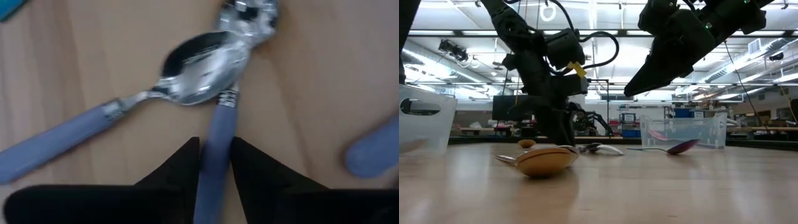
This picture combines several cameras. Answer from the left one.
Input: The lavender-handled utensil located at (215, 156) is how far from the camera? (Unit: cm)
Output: approx. 9.2 centimeters
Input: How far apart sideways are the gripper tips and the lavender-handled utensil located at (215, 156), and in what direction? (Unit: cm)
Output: 0.3 centimeters to the left
